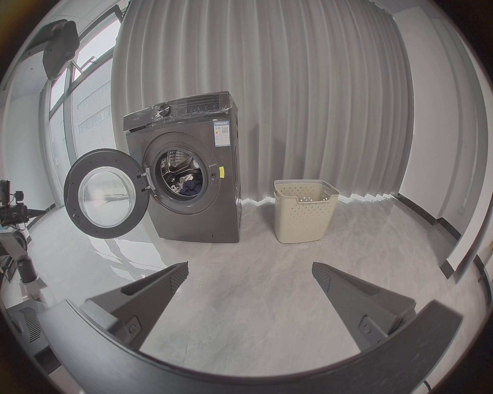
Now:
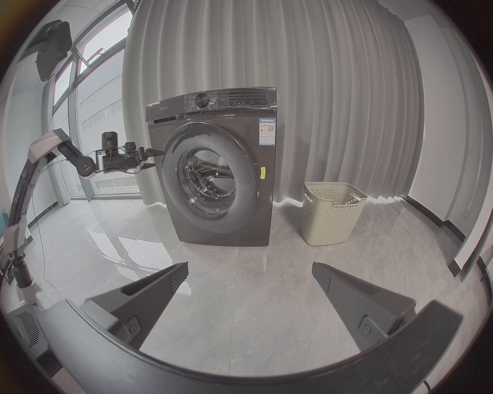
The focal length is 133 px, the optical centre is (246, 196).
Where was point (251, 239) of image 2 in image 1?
[221, 236]
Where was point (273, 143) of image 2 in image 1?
[228, 144]
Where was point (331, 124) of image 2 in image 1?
[308, 121]
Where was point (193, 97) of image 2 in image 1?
[158, 108]
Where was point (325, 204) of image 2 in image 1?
[290, 201]
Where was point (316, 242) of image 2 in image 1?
[287, 240]
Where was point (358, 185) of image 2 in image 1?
[340, 183]
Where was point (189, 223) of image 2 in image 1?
[165, 220]
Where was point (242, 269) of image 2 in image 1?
[210, 264]
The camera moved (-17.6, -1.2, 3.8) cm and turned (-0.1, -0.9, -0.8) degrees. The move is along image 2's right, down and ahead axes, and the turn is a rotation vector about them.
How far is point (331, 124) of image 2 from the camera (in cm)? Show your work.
Match in image 1: (308, 121)
Lens distortion: too large to triangulate
Depth by eye: about 92.4 cm
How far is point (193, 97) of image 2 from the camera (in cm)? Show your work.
Match in image 1: (158, 108)
Lens distortion: too large to triangulate
Depth by eye: about 44.0 cm
